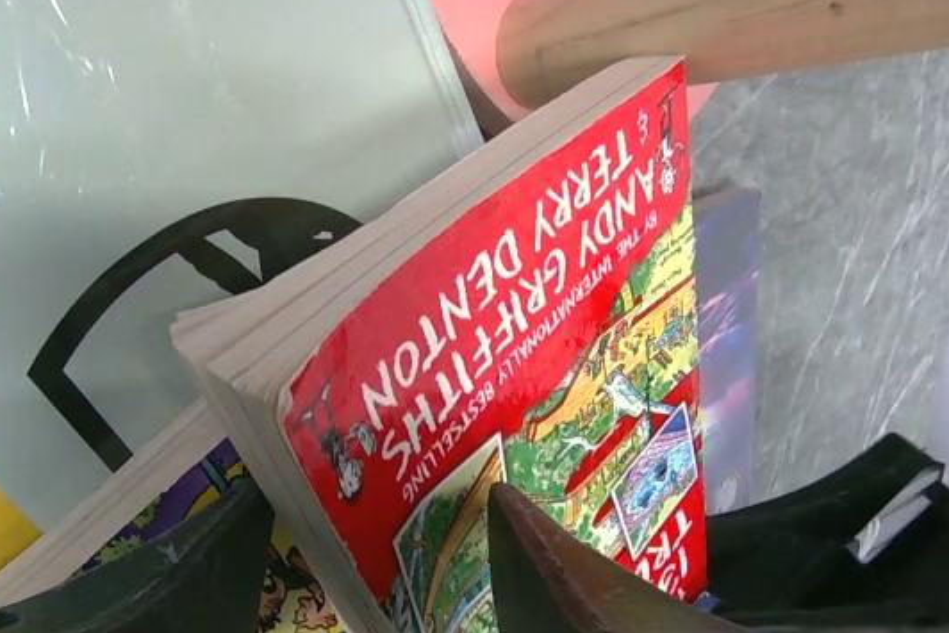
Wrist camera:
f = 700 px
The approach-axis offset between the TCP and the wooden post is eight centimetres.
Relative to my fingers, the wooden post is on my right.
